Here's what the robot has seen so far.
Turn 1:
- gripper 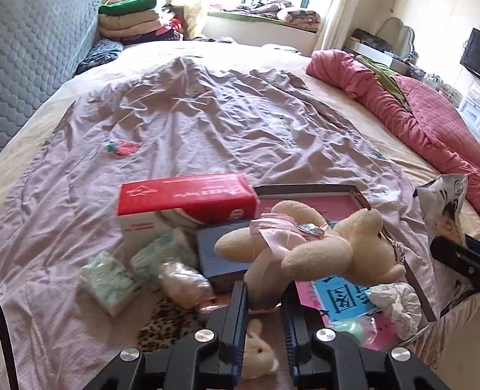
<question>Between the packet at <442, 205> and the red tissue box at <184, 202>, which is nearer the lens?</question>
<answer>The packet.</answer>
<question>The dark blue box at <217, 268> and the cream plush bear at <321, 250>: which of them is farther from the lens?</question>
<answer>The dark blue box.</answer>
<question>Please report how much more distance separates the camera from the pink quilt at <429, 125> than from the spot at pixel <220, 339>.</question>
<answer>25.8 inches.</answer>
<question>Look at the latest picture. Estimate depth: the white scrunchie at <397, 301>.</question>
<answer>10.2 inches.</answer>
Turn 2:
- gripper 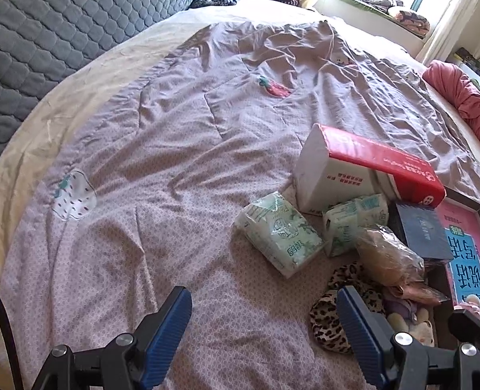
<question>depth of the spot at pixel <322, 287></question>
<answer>8.6 inches.</answer>
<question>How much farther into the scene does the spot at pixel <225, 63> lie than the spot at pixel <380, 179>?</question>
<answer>9.1 inches.</answer>
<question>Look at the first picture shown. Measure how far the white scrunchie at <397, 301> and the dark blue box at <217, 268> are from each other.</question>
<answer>9.6 inches.</answer>
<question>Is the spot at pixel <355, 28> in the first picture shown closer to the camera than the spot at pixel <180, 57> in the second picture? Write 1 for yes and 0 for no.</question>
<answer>0</answer>
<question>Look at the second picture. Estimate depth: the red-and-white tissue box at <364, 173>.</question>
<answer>8.7 inches.</answer>
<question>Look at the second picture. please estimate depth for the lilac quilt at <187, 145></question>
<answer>11.8 inches.</answer>
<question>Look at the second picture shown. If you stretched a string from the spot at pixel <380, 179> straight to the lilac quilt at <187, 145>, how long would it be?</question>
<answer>8.9 inches.</answer>
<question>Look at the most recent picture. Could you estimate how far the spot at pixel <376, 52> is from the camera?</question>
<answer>34.6 inches.</answer>
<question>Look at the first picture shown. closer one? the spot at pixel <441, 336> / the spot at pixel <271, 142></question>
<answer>The spot at pixel <441, 336>.</answer>
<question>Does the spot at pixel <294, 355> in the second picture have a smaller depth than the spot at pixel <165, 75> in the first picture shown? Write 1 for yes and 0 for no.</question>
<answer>1</answer>
